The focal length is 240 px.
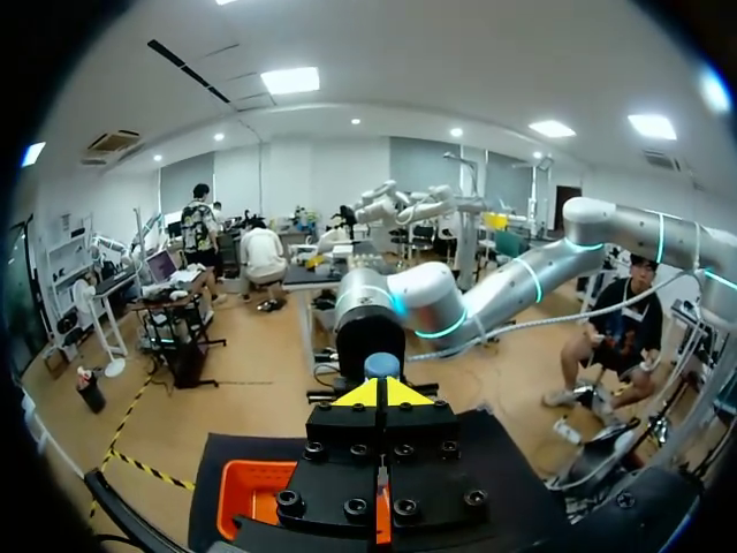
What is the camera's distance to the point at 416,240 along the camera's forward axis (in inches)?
153.27

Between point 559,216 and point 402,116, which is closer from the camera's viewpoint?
point 402,116

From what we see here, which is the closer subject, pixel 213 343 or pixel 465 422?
pixel 465 422

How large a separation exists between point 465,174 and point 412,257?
2444mm

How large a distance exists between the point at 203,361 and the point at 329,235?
1590 millimetres

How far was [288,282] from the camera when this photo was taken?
1.354 m

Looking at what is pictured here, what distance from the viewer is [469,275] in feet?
7.347

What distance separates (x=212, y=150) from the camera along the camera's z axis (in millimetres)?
3472

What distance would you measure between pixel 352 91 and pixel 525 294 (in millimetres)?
3201

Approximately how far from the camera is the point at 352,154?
14.207ft

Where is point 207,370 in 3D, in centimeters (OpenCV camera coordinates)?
(-144.4, 68.4, 159.1)

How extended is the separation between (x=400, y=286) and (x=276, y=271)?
7.963 feet

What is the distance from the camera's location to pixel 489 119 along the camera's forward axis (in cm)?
293.9

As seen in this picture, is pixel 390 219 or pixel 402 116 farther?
pixel 402 116

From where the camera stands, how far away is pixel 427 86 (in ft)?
6.998

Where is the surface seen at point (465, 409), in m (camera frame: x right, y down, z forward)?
(0.553, 0.784, 1.383)

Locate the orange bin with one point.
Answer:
[256,507]

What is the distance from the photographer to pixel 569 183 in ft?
14.801
